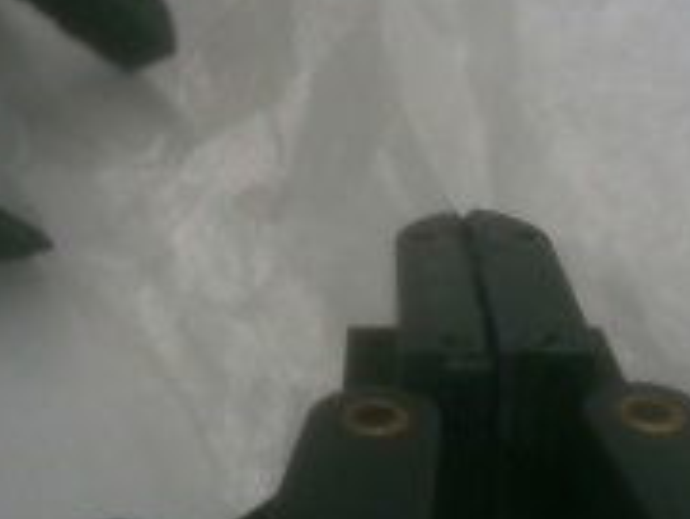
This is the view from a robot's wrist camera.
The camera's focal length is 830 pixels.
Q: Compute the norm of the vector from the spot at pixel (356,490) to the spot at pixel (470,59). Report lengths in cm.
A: 11.0 cm
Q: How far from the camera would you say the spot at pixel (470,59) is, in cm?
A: 15.4 cm
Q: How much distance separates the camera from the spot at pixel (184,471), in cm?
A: 13.0 cm
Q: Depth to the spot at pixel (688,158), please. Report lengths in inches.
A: 5.5 in
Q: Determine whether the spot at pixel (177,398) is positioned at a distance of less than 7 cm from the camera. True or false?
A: false
